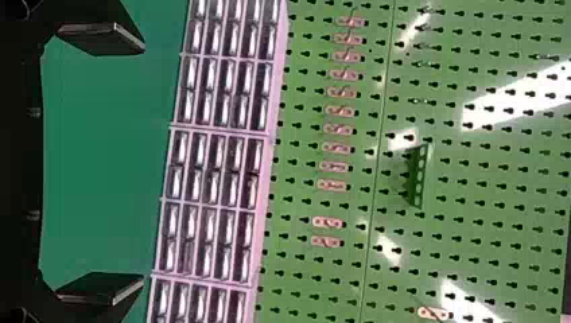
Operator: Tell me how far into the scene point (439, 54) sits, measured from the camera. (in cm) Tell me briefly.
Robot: Its depth is about 77.3 cm.
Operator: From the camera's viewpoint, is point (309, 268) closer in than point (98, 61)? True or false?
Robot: false
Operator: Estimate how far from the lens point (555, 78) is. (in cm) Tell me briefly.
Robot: 76.1 cm or so.
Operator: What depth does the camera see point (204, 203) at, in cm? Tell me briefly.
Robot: The camera is 63.3 cm from point (204, 203).
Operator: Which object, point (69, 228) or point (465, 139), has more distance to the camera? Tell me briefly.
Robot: Point (465, 139) is the more distant one.
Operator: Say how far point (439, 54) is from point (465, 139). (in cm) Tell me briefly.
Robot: About 23.7 cm.
